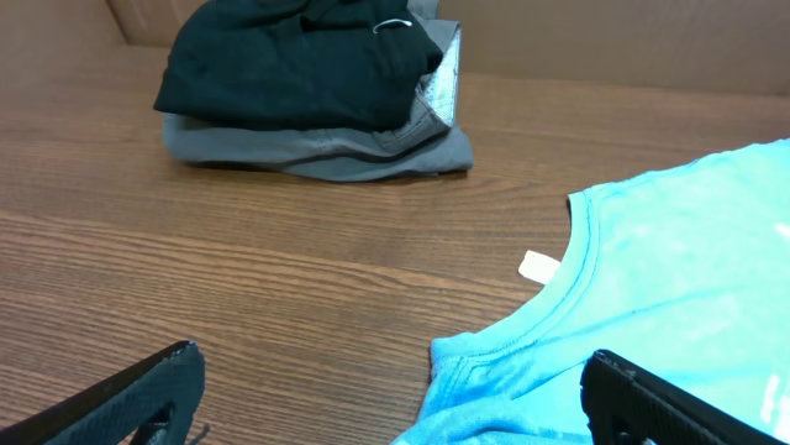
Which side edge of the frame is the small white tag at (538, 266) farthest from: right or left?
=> Left
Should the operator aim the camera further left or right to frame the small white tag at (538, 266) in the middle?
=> Right
